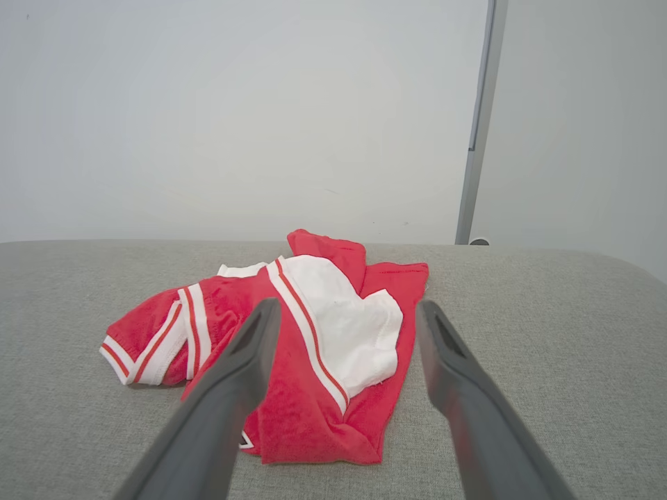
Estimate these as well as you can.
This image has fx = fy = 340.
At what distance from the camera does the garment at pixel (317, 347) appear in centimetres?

Approximately 24.2 centimetres.

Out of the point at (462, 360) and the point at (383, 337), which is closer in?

The point at (462, 360).

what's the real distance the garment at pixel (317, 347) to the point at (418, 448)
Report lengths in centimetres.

Approximately 9.1 centimetres.

